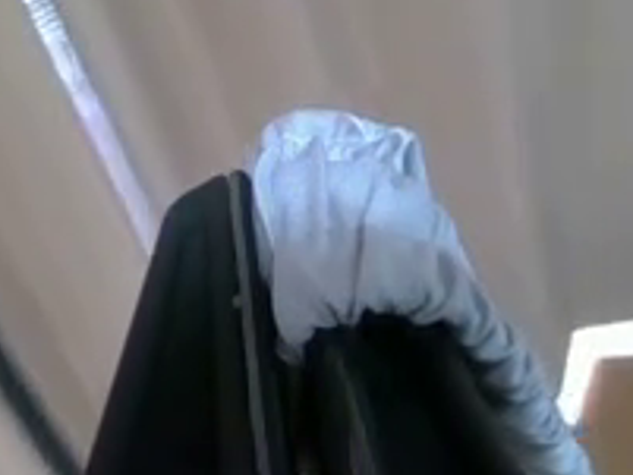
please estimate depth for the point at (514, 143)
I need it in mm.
The image puts the point at (514, 143) at a depth of 1094 millimeters.
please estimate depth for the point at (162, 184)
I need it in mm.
The image puts the point at (162, 184) at a depth of 931 millimeters.
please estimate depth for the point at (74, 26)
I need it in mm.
The image puts the point at (74, 26) at a depth of 809 millimeters.
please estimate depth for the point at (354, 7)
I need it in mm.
The image puts the point at (354, 7) at a depth of 922 millimeters.
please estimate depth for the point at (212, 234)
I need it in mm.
The image puts the point at (212, 234) at a depth of 96 millimeters.
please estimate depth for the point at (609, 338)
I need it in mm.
The image puts the point at (609, 338) at a depth of 1338 millimeters.
